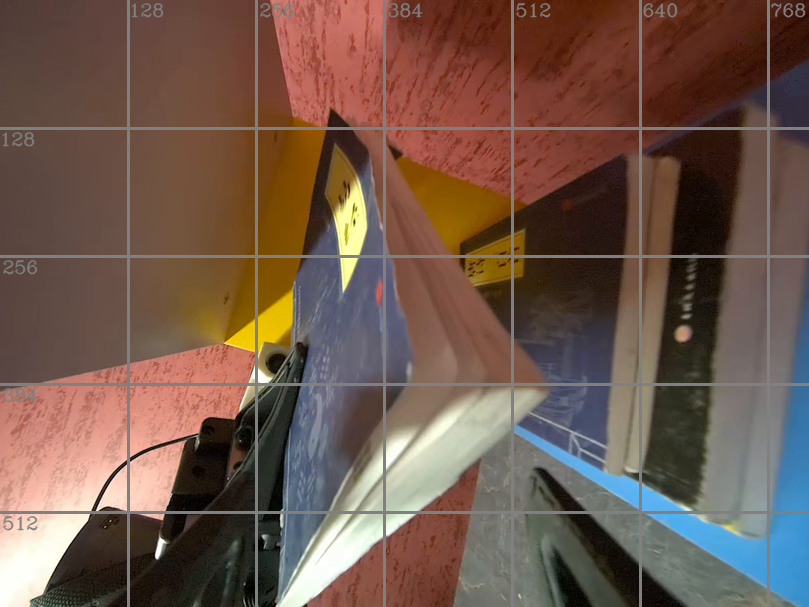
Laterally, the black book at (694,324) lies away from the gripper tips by 121 millimeters right.
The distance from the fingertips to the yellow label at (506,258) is 193 millimeters.
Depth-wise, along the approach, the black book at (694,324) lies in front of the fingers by 50 millimeters.
